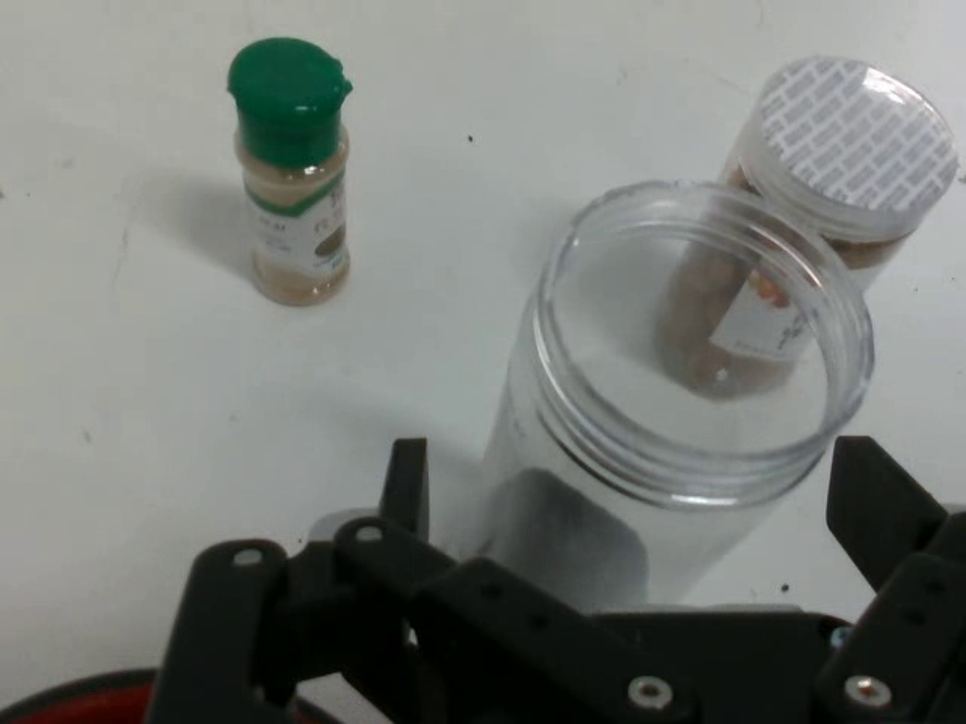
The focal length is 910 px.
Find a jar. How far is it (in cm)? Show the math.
Pixel: (290, 86)
Opposite edges: (243, 171), (343, 171)
Apparent size = 343 − 243 = 100 px
Real size ≈ 3.3 cm
Depth = focal length × real size / apparent size = 910 × 3.3 / 100 = 30.0 cm
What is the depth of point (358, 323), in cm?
36.4
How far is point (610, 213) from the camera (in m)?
0.172
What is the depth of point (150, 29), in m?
0.434
